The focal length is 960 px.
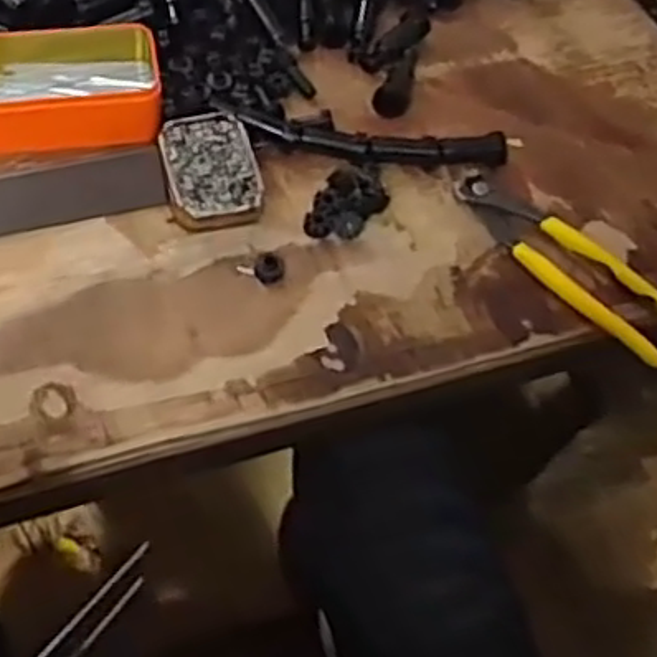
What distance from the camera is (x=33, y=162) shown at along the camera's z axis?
630mm

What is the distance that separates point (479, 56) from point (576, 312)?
22.2cm

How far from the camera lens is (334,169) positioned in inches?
25.61

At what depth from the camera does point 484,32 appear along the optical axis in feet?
2.443

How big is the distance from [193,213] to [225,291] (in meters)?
0.056

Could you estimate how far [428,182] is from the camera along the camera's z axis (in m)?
0.665

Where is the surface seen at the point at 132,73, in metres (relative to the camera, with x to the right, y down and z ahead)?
(-0.141, -0.184, 0.667)

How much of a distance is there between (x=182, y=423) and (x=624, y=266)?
0.969 ft

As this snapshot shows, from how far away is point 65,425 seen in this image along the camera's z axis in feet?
1.777

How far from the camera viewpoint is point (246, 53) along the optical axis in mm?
686

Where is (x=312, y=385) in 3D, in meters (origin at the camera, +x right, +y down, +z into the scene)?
(-0.010, 0.032, 0.580)

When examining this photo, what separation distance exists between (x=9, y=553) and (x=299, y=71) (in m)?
0.769

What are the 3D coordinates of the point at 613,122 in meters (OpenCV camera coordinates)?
(0.207, -0.152, 0.715)

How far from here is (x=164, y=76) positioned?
0.664 m

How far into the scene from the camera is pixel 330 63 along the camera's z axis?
2.321 feet

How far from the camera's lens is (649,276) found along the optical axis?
0.647 metres

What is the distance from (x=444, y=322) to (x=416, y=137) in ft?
0.473

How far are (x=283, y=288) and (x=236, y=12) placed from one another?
0.232m
